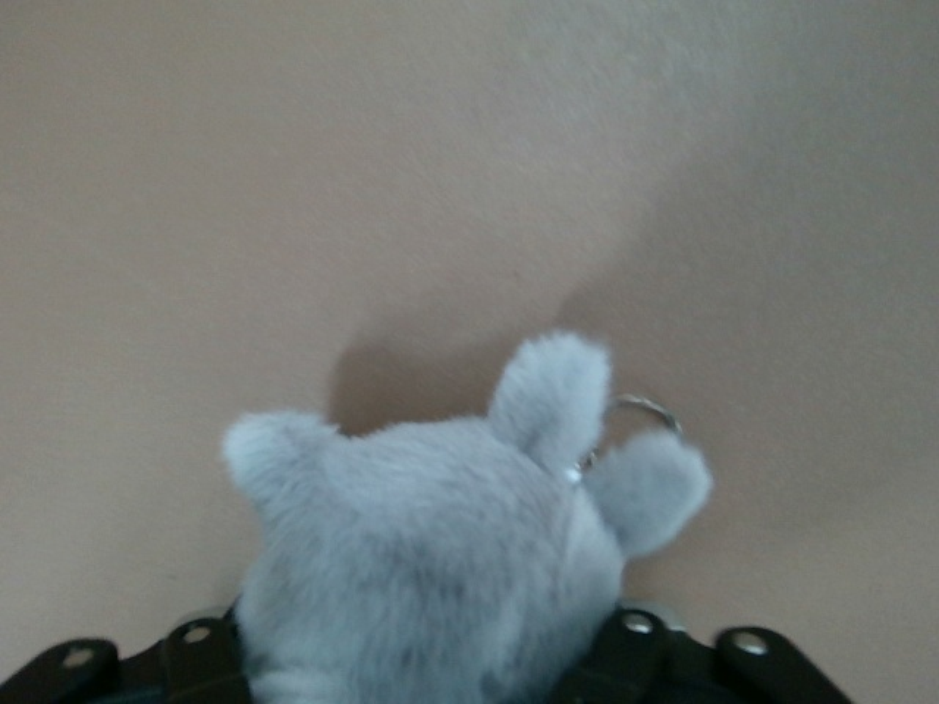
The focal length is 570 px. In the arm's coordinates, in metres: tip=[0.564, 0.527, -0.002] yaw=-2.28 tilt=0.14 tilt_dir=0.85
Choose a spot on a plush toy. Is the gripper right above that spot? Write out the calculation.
Plush toy: pixel (442, 544)
Going straight down, the gripper lands at: (435, 560)
Gap right in the image: about 0.011 m
Gap up in the image: about 0.026 m
Image right, in the arm's axes = (cos(yaw), sin(yaw)) = (cos(-2.28), sin(-2.28)) = (-0.651, -0.759)
Image up, in the arm's axes = (-sin(yaw), cos(yaw)) = (0.759, -0.651)
Move = gap right * image right + gap up * image up = 0.011 * (-0.651, -0.759) + 0.026 * (0.759, -0.651) = (0.013, -0.025) m
New position = tip + move = (0.564, 0.527) + (0.013, -0.025) = (0.577, 0.502) m
Length of the move = sqrt(0.013^2 + (-0.025)^2) = 0.028 m
Lined up (within 0.02 m)? 0.028 >= 0.02, so no
